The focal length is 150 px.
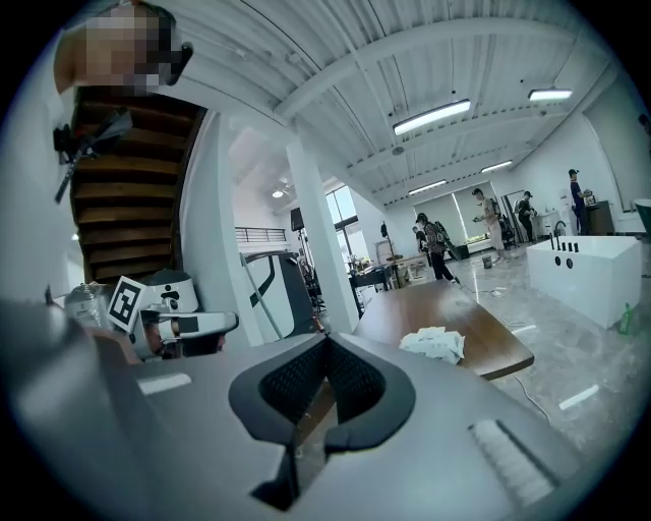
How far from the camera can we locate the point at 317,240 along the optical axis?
4.968ft

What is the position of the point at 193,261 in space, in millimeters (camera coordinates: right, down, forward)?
(-1489, 32, 1391)

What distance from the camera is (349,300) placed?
149.6 cm

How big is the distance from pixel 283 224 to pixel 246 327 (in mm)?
7681

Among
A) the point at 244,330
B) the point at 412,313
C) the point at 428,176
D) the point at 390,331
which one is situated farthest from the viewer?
the point at 428,176

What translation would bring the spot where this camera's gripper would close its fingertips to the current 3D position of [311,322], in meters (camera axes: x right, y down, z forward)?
(-0.161, 0.628, 1.452)

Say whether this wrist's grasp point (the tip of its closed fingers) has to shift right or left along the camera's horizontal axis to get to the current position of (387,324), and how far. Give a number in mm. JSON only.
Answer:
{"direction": "right", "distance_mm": 292}

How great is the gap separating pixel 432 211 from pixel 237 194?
817.9cm

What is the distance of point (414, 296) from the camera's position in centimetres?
91.2

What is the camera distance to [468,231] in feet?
12.740

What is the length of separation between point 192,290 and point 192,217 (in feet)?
2.554

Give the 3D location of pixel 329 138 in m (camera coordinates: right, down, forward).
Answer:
(0.023, -1.857, 2.037)

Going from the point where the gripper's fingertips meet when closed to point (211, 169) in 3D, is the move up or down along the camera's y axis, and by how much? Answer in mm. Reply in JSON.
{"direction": "up", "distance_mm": 765}

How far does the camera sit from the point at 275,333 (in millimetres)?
1258

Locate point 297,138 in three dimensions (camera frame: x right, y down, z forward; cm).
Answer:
(-35.7, -141.9, 153.9)

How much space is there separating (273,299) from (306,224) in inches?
32.30

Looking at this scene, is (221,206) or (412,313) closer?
(412,313)

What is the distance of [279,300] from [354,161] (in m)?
2.887

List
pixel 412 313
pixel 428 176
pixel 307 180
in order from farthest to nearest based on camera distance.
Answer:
pixel 428 176
pixel 307 180
pixel 412 313

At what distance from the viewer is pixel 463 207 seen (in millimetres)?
3862

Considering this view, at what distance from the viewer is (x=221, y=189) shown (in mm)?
891

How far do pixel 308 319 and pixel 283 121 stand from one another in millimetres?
2169

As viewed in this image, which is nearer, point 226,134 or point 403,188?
point 226,134

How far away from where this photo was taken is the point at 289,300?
1.452 meters

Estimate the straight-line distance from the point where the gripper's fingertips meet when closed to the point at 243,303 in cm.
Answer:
96.1

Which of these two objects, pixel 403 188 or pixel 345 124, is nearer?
pixel 345 124

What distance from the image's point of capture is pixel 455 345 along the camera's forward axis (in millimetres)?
309
